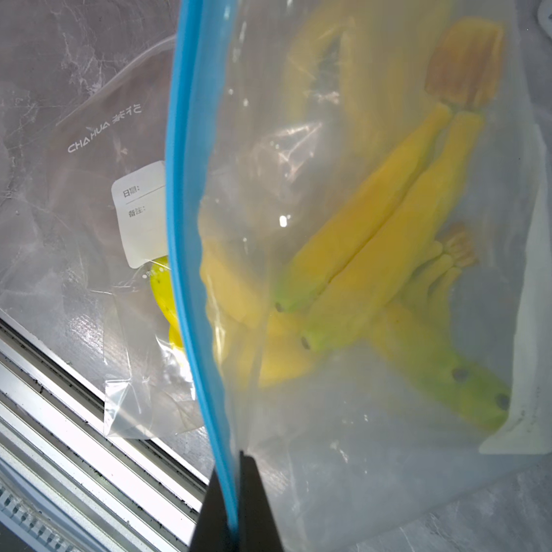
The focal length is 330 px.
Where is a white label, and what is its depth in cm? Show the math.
Position in the image: (137, 188)
Edges: (137, 169), (142, 264)
Size in the image = √((142 - 137)² + (264 - 169)²) = 95 px
Actual size ≈ 7.1 cm
Depth = focal length × actual size / size in the image = 330 × 7.1 / 95 = 24.7 cm
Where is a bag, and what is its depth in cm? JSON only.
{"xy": [107, 141], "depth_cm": 33.9}
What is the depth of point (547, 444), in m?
0.300
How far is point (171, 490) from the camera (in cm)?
32.5
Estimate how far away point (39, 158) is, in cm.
34.3
